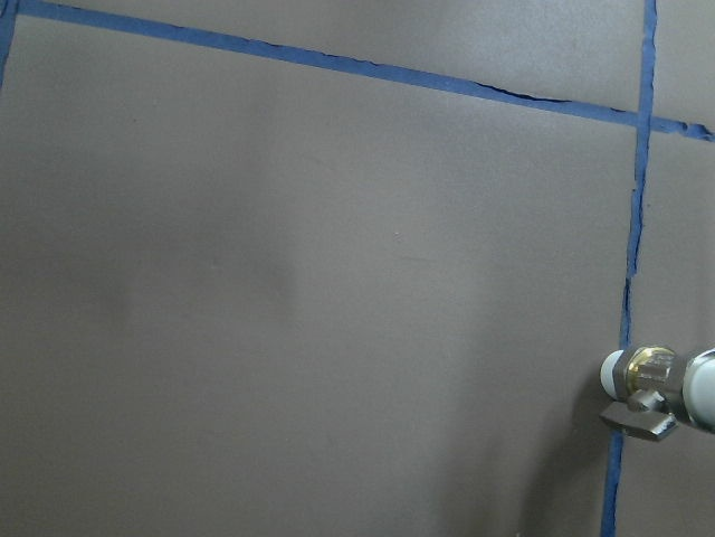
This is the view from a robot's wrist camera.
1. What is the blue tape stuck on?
The blue tape is stuck on the flat grey surface.
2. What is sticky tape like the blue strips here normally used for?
It is normally used for marking off areas or masking surfaces.
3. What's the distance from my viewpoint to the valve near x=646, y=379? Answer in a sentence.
It's about 0.282 meters away.
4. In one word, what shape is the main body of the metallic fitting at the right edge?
Cylindrical
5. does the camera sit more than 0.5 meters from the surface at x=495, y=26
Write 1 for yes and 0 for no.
0
